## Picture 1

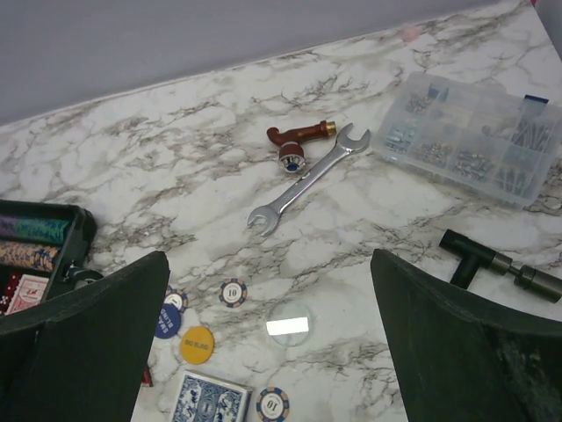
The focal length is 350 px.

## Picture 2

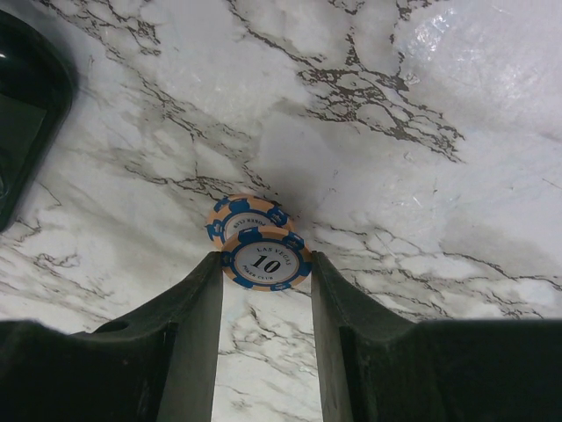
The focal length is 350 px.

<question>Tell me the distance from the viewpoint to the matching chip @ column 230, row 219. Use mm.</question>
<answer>158 mm</answer>
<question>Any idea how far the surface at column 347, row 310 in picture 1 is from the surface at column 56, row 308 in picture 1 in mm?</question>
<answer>382 mm</answer>
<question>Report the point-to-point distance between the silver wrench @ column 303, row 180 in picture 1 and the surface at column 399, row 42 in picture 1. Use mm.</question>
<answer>292 mm</answer>
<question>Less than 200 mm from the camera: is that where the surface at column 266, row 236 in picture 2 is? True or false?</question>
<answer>true</answer>
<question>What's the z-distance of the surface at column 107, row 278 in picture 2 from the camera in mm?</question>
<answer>207 mm</answer>
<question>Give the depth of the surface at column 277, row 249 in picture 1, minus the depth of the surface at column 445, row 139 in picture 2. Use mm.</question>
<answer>353 mm</answer>
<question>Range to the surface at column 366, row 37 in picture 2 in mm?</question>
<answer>117 mm</answer>
